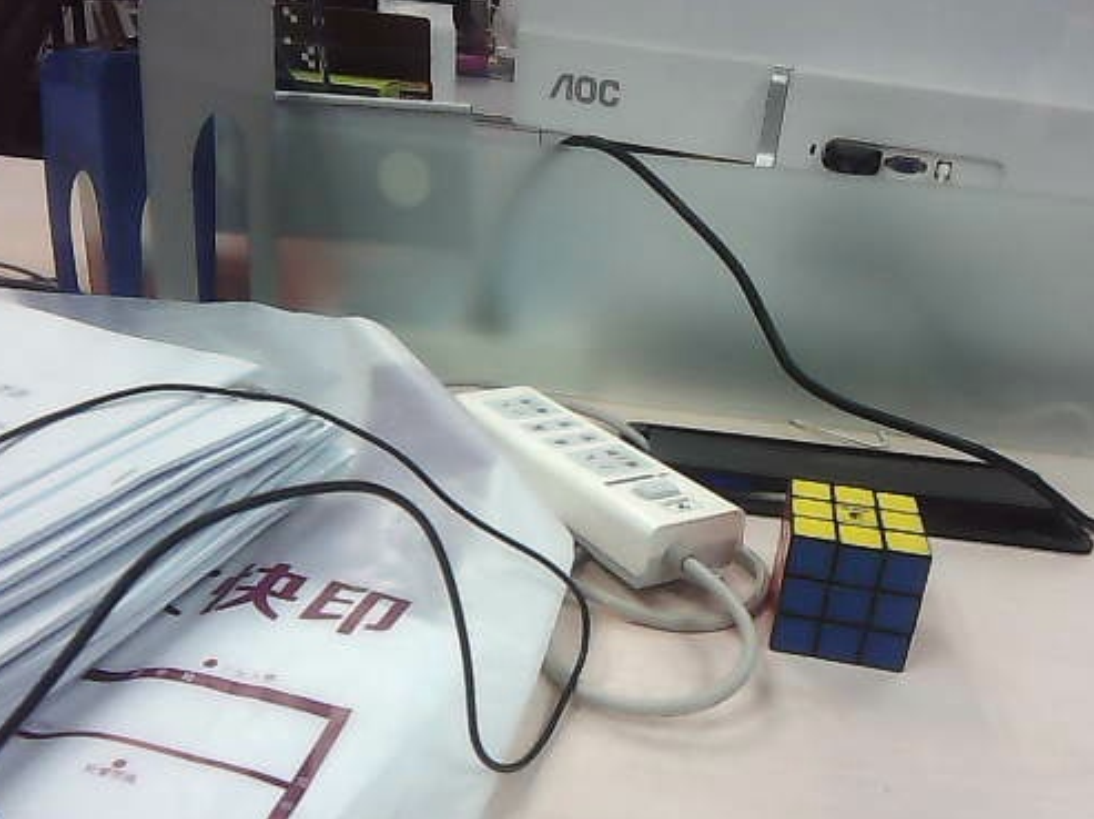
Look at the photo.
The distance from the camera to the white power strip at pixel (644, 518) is 44.6 cm.
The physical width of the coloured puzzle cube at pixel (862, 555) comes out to 5.7 cm.
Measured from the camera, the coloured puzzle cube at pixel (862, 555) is 41.3 cm away.
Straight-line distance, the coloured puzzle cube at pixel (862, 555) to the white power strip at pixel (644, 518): 9.4 cm.
